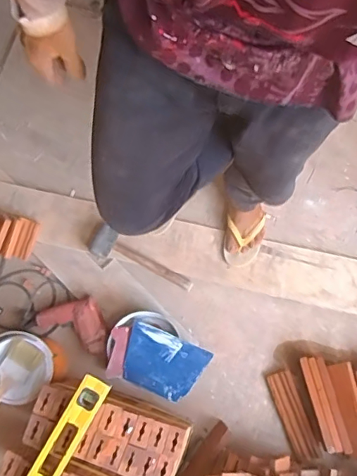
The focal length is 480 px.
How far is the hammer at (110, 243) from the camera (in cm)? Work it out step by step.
Opposite edges: (95, 230), (188, 291)
Actual size across the view: about 30.4 cm
Size in the image = sqrt((188 - 95)^2 + (291 - 230)^2) = 111 px
Distance from the camera = focal length * actual size / size in the image = 480 * 30.4 / 111 = 131.5 cm
